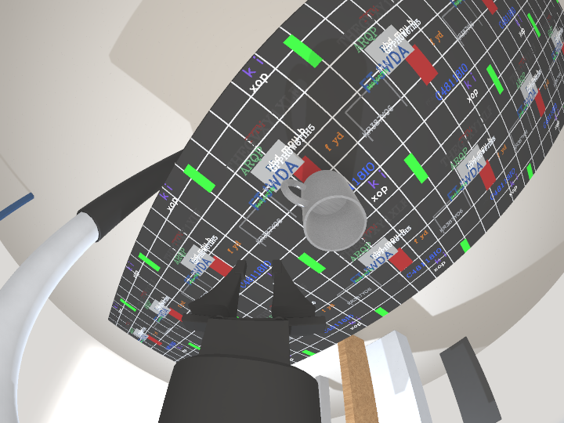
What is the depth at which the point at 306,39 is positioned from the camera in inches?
10.05

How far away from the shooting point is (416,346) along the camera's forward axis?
2.005m

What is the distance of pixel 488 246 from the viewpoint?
135.8 centimetres

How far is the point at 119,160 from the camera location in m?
1.200

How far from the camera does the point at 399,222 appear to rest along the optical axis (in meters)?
0.376

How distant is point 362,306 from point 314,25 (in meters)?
0.554

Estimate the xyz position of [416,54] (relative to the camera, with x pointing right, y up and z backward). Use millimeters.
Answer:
(203, 238, -247)

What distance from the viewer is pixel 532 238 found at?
1.304 m

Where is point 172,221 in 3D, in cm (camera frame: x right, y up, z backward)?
(-20.6, -1.8, -39.8)

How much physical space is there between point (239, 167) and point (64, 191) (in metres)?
2.041

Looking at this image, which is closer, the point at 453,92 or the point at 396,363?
the point at 453,92

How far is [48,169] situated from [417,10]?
247.5cm

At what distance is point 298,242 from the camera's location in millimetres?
404

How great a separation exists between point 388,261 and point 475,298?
230.0 centimetres

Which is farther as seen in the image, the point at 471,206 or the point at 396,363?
the point at 396,363

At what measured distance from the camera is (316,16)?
0.779 ft

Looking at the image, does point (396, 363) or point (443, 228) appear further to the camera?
point (396, 363)
